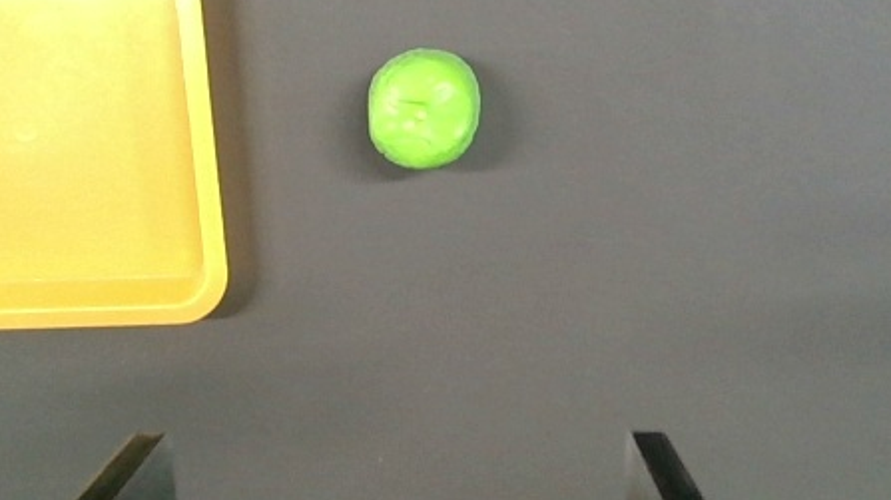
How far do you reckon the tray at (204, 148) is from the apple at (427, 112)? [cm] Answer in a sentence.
That's roughly 15.1cm.
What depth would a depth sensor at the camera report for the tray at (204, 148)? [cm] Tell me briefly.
49.2cm, roughly.
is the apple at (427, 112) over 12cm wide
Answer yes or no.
No
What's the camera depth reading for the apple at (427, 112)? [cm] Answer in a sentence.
I'd estimate 44.6cm.
